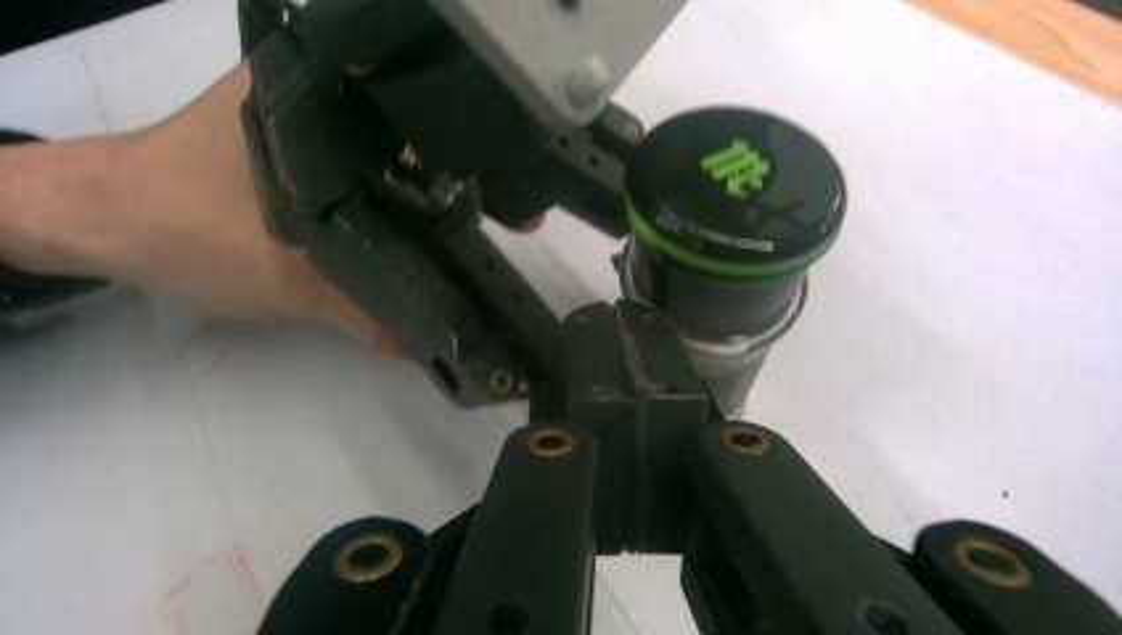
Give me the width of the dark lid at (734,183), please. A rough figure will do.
4 centimeters
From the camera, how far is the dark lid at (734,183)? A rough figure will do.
10 centimeters
